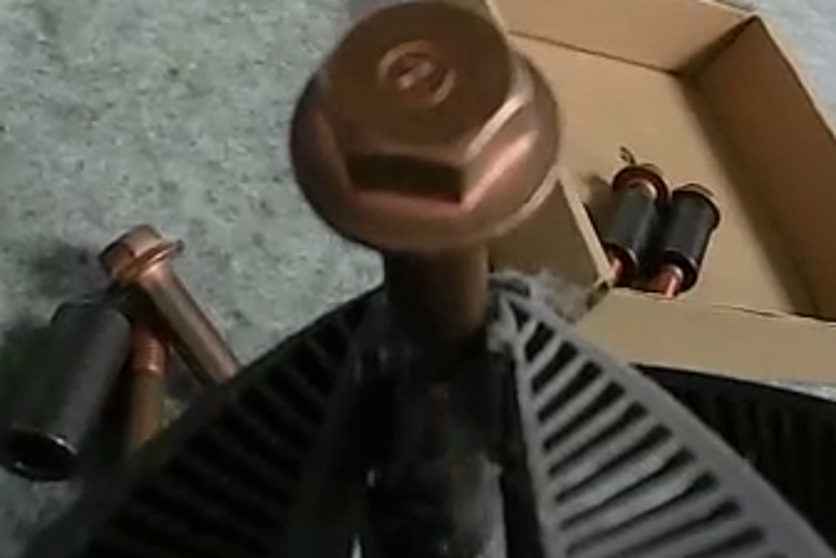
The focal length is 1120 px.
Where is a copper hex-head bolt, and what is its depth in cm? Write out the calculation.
Location: (425, 132)
Opposite edges: (345, 36), (499, 234)
Apparent size = √((499 − 345)² + (234 − 36)²) = 251 px
True size ≈ 2.0 cm
Depth = focal length × true size / apparent size = 1120 × 2.0 / 251 = 8.9 cm
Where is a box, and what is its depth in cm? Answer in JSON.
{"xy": [673, 75], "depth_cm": 46.9}
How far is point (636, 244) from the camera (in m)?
0.347
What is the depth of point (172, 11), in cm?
33.8
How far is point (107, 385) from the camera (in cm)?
23.1
